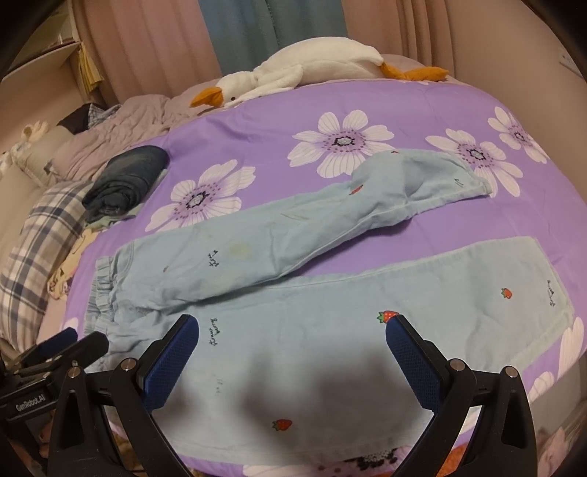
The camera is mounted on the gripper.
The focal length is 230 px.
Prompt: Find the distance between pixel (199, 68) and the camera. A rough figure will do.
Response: Maybe 96 cm.

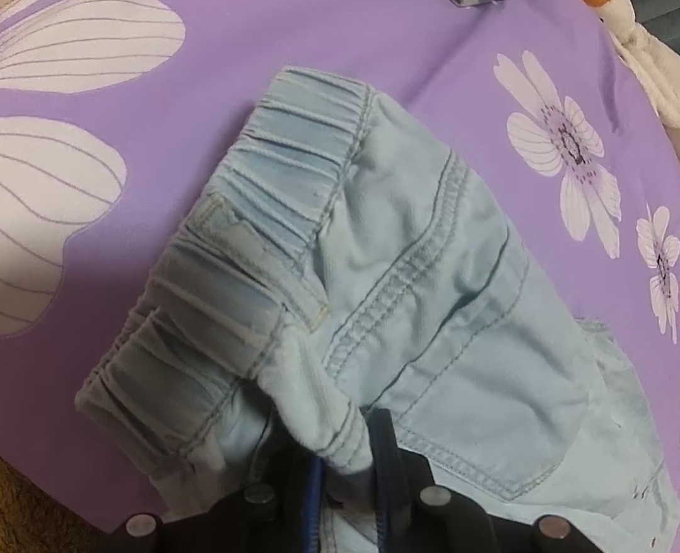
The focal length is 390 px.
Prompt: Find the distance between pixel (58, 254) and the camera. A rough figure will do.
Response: Maybe 10 cm.

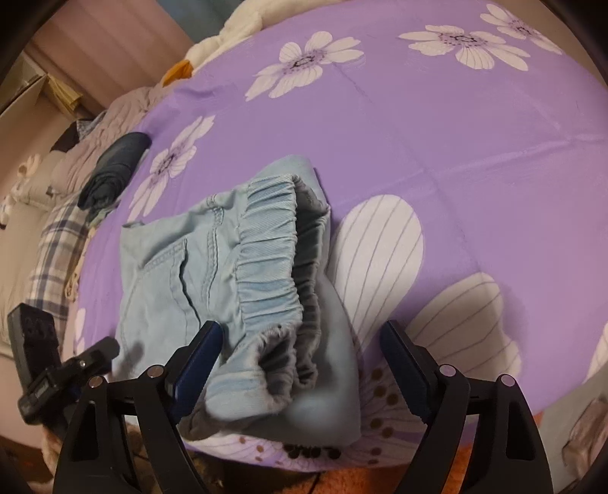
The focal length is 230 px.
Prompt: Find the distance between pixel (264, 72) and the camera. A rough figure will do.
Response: Maybe 36 cm.

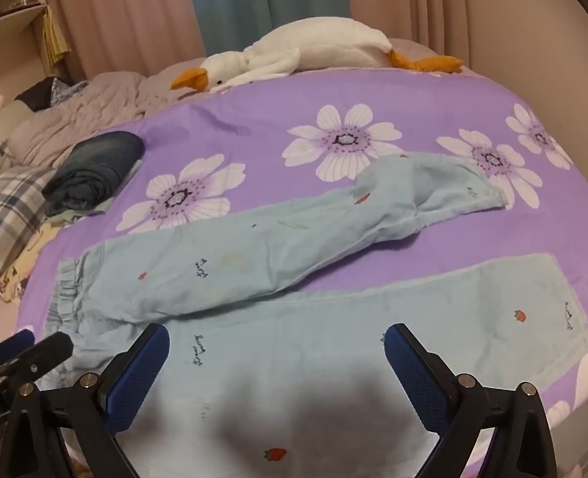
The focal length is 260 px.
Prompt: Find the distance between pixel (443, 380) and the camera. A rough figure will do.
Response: Maybe 6 cm.

